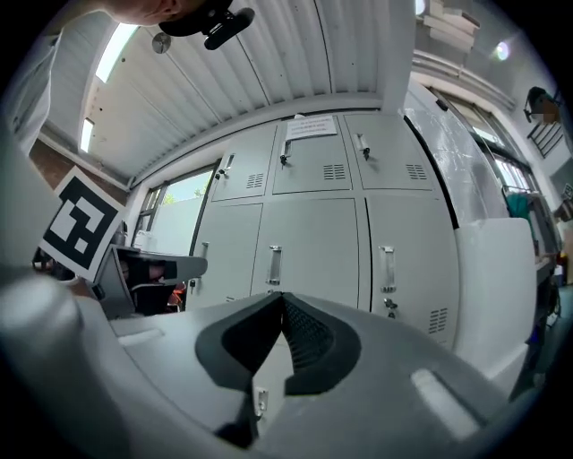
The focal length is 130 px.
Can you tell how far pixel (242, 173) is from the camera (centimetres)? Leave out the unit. 53.8
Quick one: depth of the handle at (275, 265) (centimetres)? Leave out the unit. 37.0
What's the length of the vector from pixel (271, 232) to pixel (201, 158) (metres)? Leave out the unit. 2.117
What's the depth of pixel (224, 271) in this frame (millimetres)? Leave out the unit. 415
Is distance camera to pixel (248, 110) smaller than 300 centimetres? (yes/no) yes
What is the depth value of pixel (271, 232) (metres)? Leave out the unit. 0.407
